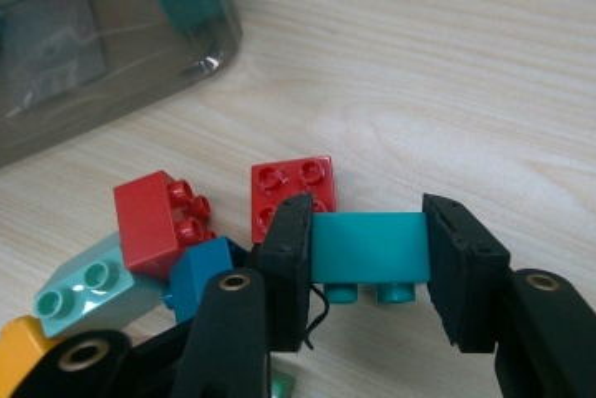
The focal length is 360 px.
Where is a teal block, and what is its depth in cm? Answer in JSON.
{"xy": [93, 297], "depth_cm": 11.8}
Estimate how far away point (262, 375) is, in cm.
4.8
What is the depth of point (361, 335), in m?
0.13
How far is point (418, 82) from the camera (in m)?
0.17
